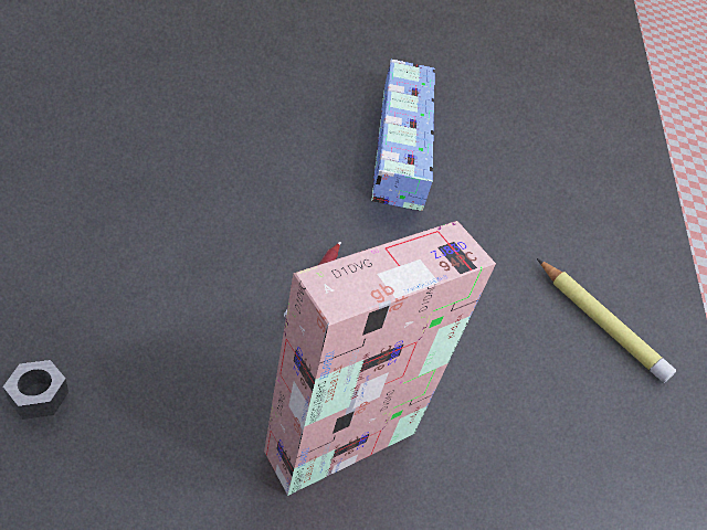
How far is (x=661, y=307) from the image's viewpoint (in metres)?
0.61

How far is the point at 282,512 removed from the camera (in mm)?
427

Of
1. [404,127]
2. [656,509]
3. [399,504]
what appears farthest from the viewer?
[404,127]

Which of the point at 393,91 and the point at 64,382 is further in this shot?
the point at 393,91

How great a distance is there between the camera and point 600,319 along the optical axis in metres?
0.58

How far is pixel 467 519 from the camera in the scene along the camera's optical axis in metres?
0.45

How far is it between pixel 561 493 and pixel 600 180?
378mm

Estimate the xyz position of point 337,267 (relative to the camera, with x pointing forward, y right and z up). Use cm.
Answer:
(33.0, -0.8, -0.1)

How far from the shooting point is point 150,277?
1.756ft

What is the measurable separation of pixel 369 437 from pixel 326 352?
13.6cm

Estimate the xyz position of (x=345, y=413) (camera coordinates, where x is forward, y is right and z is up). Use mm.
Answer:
(388, -5, -85)

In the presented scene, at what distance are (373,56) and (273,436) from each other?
53.9 cm

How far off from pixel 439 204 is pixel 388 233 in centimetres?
7.1

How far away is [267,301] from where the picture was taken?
1.768 feet

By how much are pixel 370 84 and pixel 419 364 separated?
0.47 meters

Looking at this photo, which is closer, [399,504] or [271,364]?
[399,504]

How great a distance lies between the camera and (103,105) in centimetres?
67.0

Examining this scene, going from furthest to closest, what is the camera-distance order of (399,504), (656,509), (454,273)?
(656,509) > (399,504) > (454,273)

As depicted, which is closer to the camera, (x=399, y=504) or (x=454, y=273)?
(x=454, y=273)

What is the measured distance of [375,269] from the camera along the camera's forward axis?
0.33 meters

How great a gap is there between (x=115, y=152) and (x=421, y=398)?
374 millimetres

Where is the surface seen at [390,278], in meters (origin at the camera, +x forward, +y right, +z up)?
(0.331, 0.018, -0.007)

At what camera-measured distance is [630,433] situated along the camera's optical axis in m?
0.51
